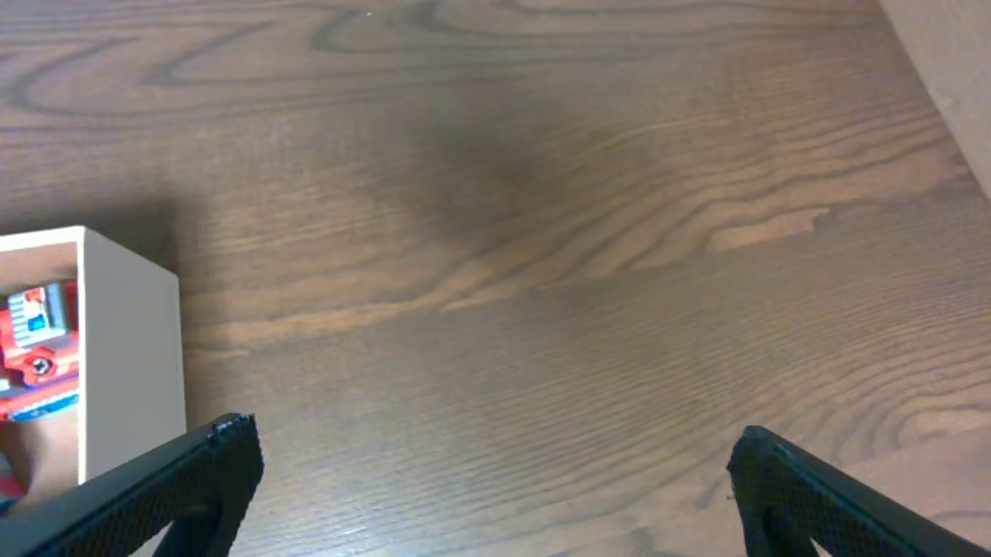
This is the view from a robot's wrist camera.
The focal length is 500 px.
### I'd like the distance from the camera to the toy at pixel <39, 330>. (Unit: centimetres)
26.9 centimetres.

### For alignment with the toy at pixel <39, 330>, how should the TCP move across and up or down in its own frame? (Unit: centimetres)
Left 24.5 centimetres, down 6.7 centimetres.

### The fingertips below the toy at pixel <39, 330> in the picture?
Yes.

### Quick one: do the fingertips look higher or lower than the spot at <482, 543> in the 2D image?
Higher.

